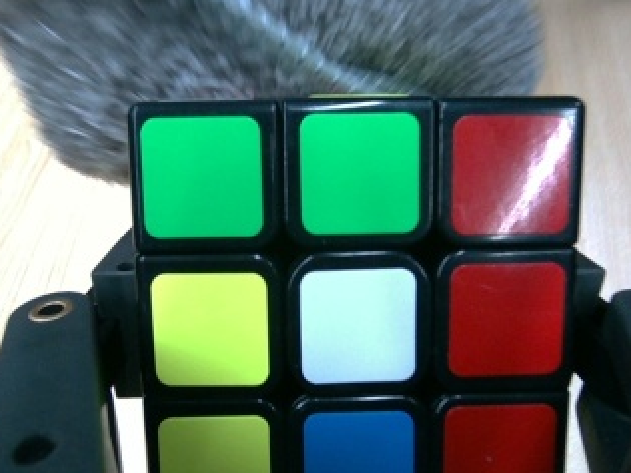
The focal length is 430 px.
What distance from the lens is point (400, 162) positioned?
67mm

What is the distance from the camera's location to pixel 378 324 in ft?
0.229

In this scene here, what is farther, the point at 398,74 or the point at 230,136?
the point at 398,74

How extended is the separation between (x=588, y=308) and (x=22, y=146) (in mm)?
304

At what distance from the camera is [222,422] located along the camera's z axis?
7.1 cm

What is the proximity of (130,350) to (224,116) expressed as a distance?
0.145 ft

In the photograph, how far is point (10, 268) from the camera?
0.218 m

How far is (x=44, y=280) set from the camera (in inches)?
8.31

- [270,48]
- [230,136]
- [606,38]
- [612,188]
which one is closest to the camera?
[230,136]

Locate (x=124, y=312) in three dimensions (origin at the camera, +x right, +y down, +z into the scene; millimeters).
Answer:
(-34, 13, 75)

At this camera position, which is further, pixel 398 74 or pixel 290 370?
pixel 398 74

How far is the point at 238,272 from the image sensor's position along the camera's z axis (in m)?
0.069

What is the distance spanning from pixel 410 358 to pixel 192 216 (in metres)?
0.042

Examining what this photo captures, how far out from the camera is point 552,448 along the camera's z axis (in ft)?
0.235

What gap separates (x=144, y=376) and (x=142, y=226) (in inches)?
0.99

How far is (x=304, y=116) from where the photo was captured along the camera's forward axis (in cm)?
6.5

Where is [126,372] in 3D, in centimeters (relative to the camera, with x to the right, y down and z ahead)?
(-3.4, 2.4, 7.6)

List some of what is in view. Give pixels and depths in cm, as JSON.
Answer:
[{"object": "puzzle cube", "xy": [358, 286], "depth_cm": 6.9}]
